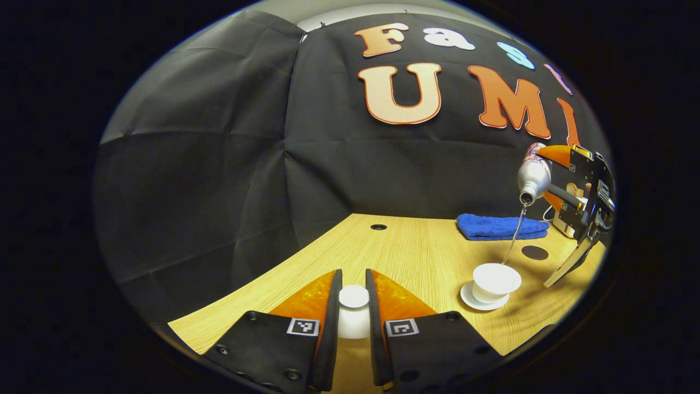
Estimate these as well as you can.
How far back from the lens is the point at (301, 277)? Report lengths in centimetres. 28.0 cm or so.
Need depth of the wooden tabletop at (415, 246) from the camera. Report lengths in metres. Looks like 0.438 m.
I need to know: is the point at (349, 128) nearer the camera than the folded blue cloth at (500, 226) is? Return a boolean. false
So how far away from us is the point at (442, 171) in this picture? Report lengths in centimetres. It's about 56.3 cm away.
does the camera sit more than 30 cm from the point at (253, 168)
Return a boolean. true
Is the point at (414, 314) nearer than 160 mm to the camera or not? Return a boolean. true
